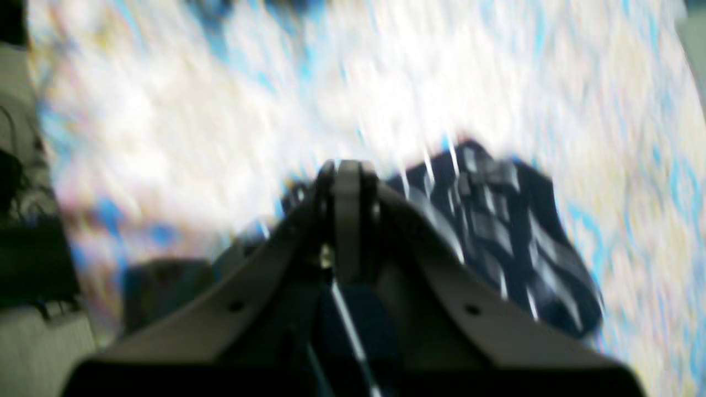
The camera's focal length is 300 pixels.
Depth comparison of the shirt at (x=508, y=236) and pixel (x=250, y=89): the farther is the shirt at (x=508, y=236).
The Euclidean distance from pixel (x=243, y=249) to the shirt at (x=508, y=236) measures 23.7cm.
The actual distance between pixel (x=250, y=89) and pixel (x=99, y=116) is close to 9.5cm.
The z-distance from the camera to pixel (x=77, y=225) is 18.3cm.
